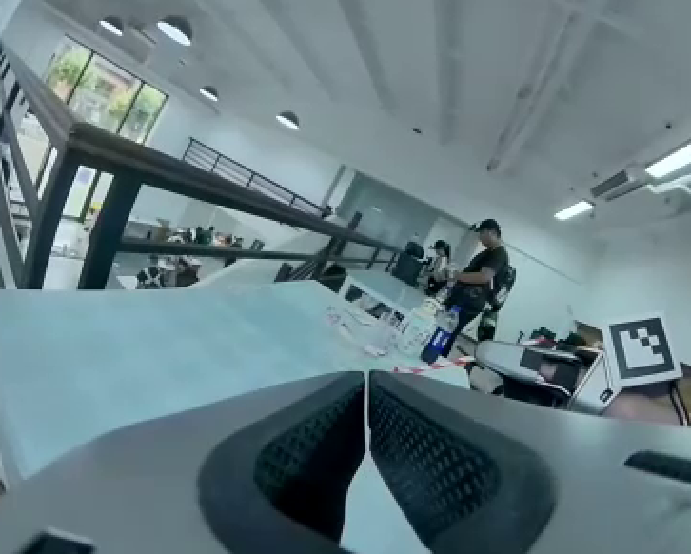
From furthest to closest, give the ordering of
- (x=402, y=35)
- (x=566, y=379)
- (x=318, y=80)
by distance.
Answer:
(x=318, y=80) > (x=402, y=35) > (x=566, y=379)

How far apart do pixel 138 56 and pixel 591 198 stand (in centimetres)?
893.9

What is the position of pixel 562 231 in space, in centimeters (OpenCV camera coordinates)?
(464.8, -85.7, 515.9)

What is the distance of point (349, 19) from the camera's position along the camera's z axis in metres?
3.082

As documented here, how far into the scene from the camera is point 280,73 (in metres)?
5.145

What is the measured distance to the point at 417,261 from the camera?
3881mm

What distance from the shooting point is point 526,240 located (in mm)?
5347

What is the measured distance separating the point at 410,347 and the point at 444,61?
399.2cm

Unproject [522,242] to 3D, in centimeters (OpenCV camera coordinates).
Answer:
(370.5, -63.7, 536.7)

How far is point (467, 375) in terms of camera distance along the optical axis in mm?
1166

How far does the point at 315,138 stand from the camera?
5874 millimetres

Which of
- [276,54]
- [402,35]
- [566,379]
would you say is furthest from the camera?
[276,54]

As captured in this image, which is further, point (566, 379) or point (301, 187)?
point (301, 187)

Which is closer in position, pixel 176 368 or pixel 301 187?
pixel 176 368

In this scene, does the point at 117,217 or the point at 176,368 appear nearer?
the point at 176,368

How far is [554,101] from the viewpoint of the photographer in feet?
9.083

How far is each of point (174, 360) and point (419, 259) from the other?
3726 mm

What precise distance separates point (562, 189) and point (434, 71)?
3.443 metres

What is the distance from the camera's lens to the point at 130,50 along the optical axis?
4094 millimetres

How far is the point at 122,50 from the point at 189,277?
16.357ft

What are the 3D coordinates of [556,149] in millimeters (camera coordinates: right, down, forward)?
(3419, -1977, 3648)

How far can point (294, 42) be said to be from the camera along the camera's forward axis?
394.1 centimetres

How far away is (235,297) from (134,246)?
32.1 cm
